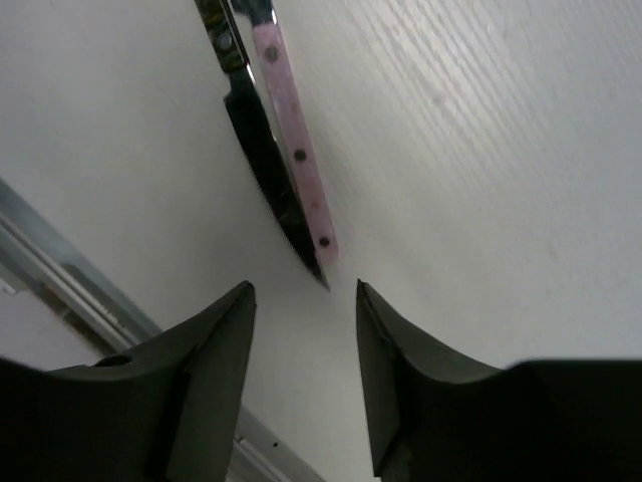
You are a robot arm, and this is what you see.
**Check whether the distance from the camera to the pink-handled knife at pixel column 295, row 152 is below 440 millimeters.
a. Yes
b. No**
a.

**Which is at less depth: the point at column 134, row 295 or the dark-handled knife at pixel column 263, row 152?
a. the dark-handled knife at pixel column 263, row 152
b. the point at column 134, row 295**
a.

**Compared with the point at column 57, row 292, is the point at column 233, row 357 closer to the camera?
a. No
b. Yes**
b.

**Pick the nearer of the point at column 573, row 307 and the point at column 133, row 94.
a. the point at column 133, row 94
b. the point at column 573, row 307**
a.

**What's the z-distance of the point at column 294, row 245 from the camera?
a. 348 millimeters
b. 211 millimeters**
b.

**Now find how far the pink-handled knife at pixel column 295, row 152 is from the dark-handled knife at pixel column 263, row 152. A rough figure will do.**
16 millimeters

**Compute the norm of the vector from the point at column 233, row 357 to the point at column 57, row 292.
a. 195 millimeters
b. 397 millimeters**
a.

